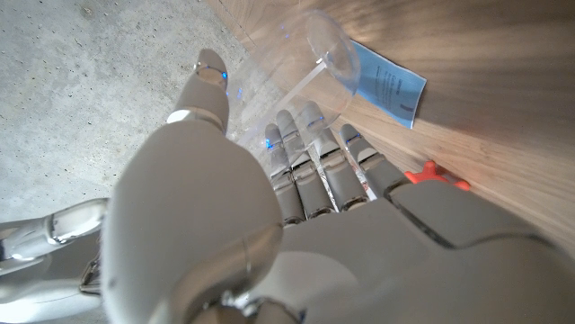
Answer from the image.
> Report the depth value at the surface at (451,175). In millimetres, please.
191 mm
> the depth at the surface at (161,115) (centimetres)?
70.5 cm
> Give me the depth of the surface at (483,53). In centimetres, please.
8.7 cm
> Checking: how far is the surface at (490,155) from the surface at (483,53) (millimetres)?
76 mm
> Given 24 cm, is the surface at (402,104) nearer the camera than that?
Yes
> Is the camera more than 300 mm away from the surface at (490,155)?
No
